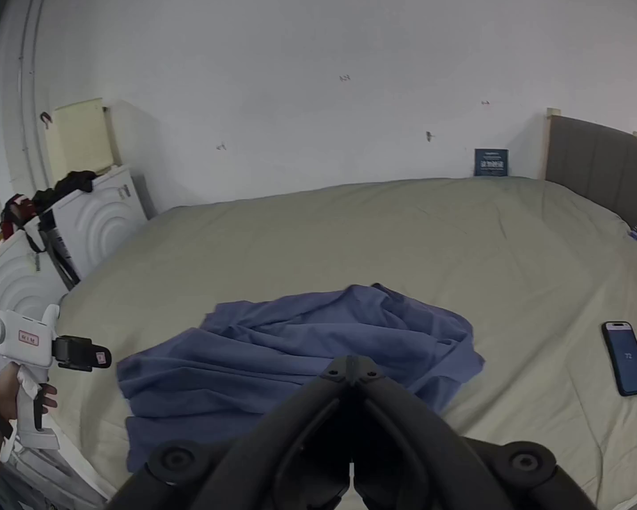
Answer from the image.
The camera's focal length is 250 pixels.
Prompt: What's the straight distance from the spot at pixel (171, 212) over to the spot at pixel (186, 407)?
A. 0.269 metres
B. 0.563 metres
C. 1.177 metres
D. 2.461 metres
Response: C. 1.177 metres

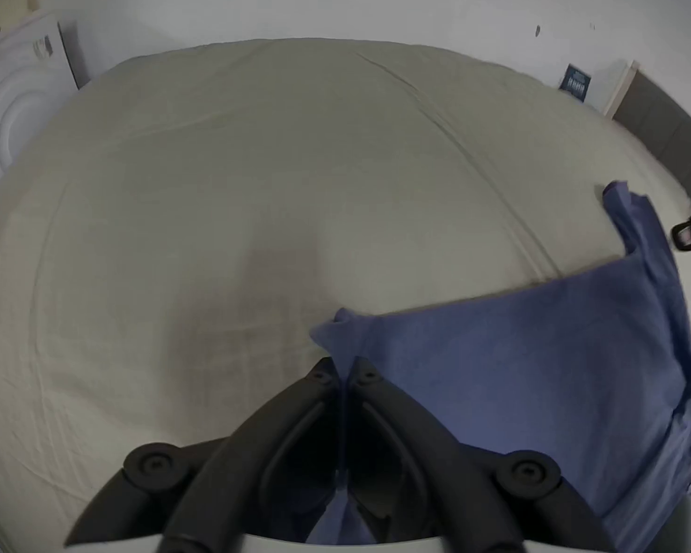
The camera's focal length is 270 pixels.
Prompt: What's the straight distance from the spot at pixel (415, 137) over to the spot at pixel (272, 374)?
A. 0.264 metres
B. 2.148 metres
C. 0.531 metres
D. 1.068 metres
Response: A. 0.264 metres

